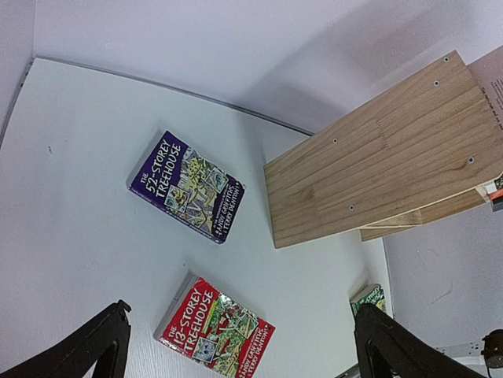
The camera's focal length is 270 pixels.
In the camera image, does the red book @ (x=205, y=326) fail to be on the gripper's left?
No
Going from the top of the image toward the bottom, which do you get to later: the purple book @ (x=177, y=180) or the red book @ (x=205, y=326)?
The red book
